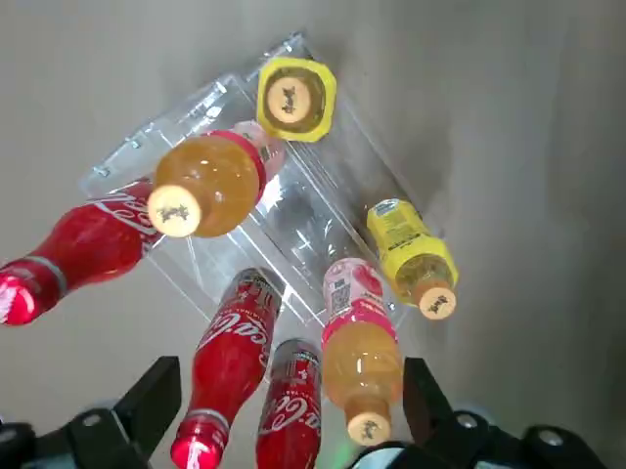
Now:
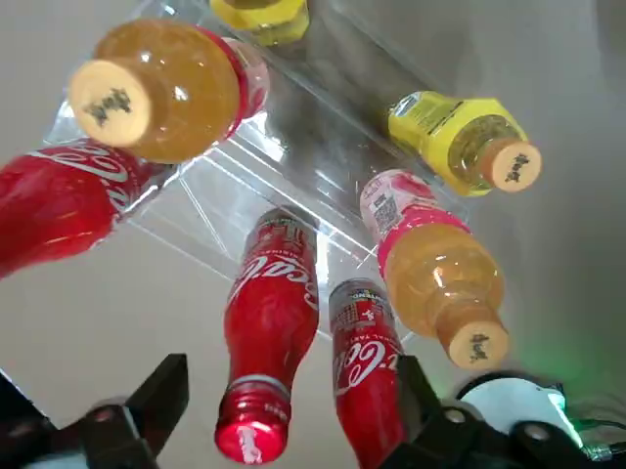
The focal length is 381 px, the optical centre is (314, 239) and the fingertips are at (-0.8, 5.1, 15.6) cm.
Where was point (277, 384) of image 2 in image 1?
[222, 420]
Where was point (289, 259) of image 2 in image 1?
[256, 322]
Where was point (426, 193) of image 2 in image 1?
[377, 290]
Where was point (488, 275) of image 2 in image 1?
[394, 379]
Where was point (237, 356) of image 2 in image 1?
[199, 391]
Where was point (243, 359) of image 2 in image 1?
[202, 395]
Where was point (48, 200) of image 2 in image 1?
[104, 245]
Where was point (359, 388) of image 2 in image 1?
[278, 433]
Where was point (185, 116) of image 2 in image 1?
[219, 213]
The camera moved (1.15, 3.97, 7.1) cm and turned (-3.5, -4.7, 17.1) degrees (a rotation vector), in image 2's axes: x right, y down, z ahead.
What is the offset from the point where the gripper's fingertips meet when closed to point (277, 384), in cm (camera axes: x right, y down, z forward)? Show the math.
In image 1: (222, 420)
Lens distortion: small
With the camera's turn undone = (222, 420) rotated by (3.5, 4.7, -17.1) degrees = (307, 404)
Disparity in x = 307 − 277 = 30 px
Pixels from centre = 307 − 314 = -7 px
Depth = (focal length × move right − pixels from centre × move ahead) / disparity = (381 × 1.15 − (-7) × 7.1) / 30 = (438.15 − (-49.7)) / 30 = 487.85 / 30 = 16.3 cm
Right of the camera = (x − centre x) × depth / focal length = (277 − 314) × 16.3 / 381 = -1.6 cm
Down from the camera = (y − centre y) × depth / focal length = (384 − 239) × 16.3 / 381 = 6.2 cm
Offset = (right, down, depth) − fingertips = (-1.6, 6.2, 16.3) − (-0.8, 5.1, 15.6) = (-0.8, 1.1, 0.7) cm
Between the fingers? maybe
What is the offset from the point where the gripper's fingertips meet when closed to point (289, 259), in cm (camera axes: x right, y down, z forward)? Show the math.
In image 1: (256, 322)
Lens distortion: small
With the camera's turn undone = (256, 322) rotated by (3.5, 4.7, -17.1) degrees = (311, 306)
Disparity in y = 306 − 259 = 47 px
Pixels from centre = 306 − 239 = 67 px
Depth = (focal length × move down − pixels from centre × move ahead) / disparity = (381 × 3.97 − 67 × 7.1) / 47 = (1512.57 − 475.7) / 47 = 1036.87 / 47 = 22.1 cm
Right of the camera = (x − centre x) × depth / focal length = (289 − 314) × 22.1 / 381 = -1.5 cm
Down from the camera = (y − centre y) × depth / focal length = (259 − 239) × 22.1 / 381 = 1.2 cm
Offset = (right, down, depth) − fingertips = (-1.5, 1.2, 22.1) − (-0.8, 5.1, 15.6) = (-0.7, -3.9, 6.5) cm
Between the fingers? no
